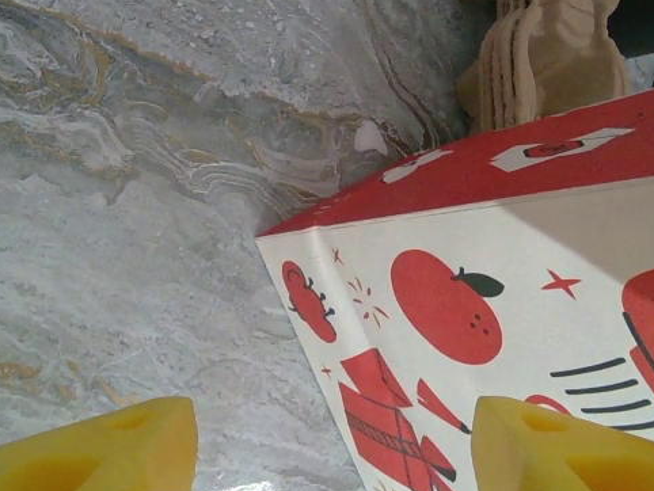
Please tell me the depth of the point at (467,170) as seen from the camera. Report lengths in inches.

It's 7.0in away.

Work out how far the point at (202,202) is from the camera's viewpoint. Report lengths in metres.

It's roughly 0.229m from the lens.

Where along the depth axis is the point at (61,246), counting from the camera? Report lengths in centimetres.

Approximately 19.8cm.

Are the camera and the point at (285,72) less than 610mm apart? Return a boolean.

True

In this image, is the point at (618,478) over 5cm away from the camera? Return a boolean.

True

